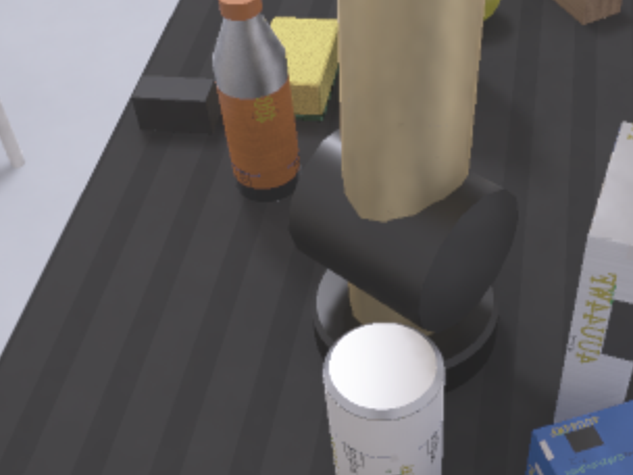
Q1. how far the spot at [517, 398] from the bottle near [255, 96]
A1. 289 mm

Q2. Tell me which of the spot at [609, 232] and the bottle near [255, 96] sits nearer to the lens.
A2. the spot at [609, 232]

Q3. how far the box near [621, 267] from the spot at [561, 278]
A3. 220 mm

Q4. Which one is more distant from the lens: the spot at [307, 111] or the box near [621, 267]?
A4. the spot at [307, 111]

